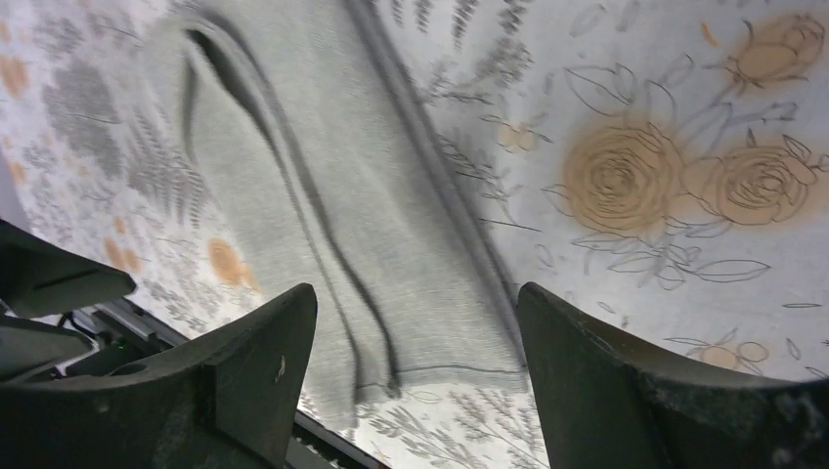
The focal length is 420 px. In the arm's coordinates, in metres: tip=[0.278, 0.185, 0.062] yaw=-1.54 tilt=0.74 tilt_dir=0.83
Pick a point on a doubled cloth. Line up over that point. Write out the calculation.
Doubled cloth: at (281, 87)
Where the gripper would land: (488, 238)
Offset right in the image ≈ -0.127 m
Offset up in the image ≈ 0.065 m
Image right, in the arm's axes = (cos(yaw), sin(yaw)) = (cos(-1.54), sin(-1.54)) = (0.031, -1.000)
Image up, in the arm's axes = (-sin(yaw), cos(yaw)) = (1.000, 0.031)
Move = offset right · image right + offset up · image up = -0.127 · (0.031, -1.000) + 0.065 · (1.000, 0.031) = (0.061, 0.129) m
New position = tip + move = (0.278, 0.185) + (0.061, 0.129) = (0.339, 0.314) m
Length of the move = √(0.061² + 0.129²) = 0.143 m
Lined up before moving (within 0.02 m)? 0.143 ≥ 0.02, so no
